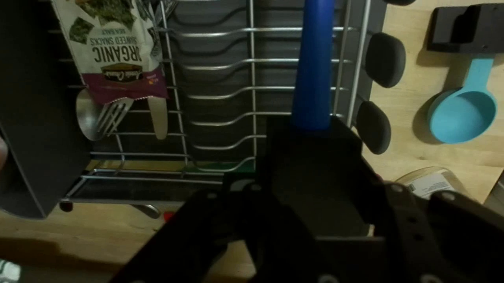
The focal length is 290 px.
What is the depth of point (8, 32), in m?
0.256
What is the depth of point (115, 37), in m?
0.266
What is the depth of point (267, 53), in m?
0.315
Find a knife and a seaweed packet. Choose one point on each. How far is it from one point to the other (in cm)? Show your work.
Knife: at (158, 109), depth ≈ 33.8 cm
Seaweed packet: at (109, 30), depth ≈ 26.4 cm
Offset across the image ≈ 6.6 cm
Depth offset = 33.8 − 26.4 = 7.4 cm
Distance = √(offset across the image² + depth offset²) = √(6.6² + 7.4²) = 9.9 cm
